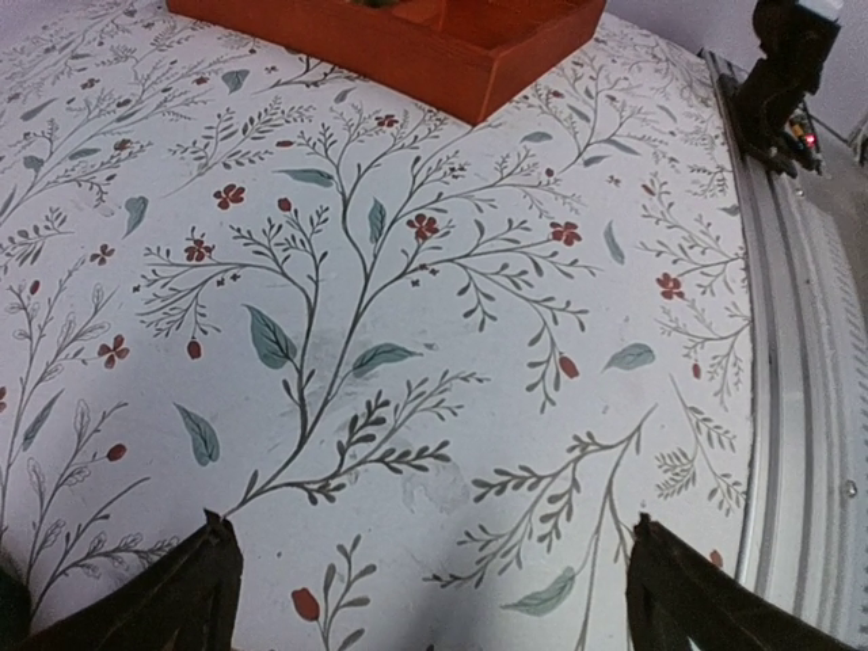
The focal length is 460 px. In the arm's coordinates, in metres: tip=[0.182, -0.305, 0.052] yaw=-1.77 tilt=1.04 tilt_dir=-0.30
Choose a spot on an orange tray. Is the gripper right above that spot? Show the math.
Orange tray: pixel (459, 54)
Where the gripper would land: (406, 564)
Error right in the image ≈ 0.016 m
Error up in the image ≈ 0.248 m
Image right, in the arm's axes = (cos(yaw), sin(yaw)) = (cos(-1.77), sin(-1.77)) = (-0.198, -0.980)
Image up, in the arm's axes = (-sin(yaw), cos(yaw)) = (0.980, -0.198)
Move = error right × image right + error up × image up = 0.016 × (-0.198, -0.980) + 0.248 × (0.980, -0.198) = (0.240, -0.065) m
New position = tip + move = (0.182, -0.305) + (0.240, -0.065) = (0.422, -0.370) m
Distance to move = √(0.240² + (-0.065)²) = 0.249 m
Lined up (within 0.02 m)? 0.249 ≥ 0.02, so no
